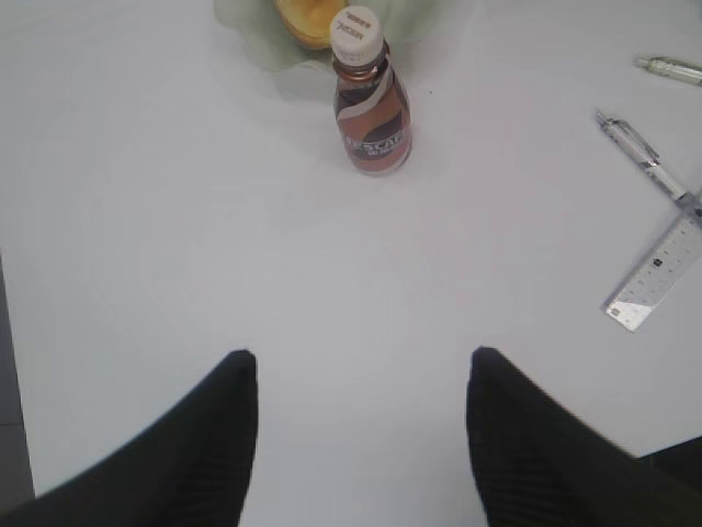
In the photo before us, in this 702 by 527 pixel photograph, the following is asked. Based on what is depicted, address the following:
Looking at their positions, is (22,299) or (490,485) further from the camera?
(22,299)

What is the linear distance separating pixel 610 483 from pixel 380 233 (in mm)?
392

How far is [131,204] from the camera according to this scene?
502 millimetres

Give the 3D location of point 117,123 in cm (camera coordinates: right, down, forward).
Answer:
(-22.7, -11.8, 52.7)

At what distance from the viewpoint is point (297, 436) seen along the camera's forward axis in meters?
0.428

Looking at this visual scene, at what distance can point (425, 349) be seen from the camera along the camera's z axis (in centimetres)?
43.0

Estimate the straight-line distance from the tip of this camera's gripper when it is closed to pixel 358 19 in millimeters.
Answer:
262

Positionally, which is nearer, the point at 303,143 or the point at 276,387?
the point at 276,387

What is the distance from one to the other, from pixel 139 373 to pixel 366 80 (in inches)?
12.10

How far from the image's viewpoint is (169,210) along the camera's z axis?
49.5 centimetres

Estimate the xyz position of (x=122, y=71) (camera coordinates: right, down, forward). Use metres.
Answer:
(-0.229, -0.172, 0.541)

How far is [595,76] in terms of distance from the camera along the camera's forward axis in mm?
468

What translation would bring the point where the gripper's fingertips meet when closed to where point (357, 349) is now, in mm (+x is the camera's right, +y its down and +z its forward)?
(2, 53, 317)

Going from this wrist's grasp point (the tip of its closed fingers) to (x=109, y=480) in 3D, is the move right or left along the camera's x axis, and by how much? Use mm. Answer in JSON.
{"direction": "left", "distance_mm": 34}

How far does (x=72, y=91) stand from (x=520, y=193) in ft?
1.456

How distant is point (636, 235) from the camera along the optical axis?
42.9cm

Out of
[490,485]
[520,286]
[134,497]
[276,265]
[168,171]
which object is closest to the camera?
[134,497]

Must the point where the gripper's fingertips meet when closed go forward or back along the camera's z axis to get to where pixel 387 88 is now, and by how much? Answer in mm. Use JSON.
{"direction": "forward", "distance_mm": 245}

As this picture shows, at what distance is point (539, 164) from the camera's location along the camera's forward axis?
455 millimetres

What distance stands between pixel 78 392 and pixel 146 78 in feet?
0.984

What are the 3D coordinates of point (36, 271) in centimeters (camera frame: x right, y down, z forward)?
(-28.9, 2.4, 49.8)

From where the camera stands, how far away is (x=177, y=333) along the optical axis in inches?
18.26

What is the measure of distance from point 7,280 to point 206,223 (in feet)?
0.637

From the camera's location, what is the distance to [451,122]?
0.476 meters

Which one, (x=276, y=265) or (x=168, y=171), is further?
(x=168, y=171)

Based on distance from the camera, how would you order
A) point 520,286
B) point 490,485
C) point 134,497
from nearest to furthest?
point 134,497, point 490,485, point 520,286
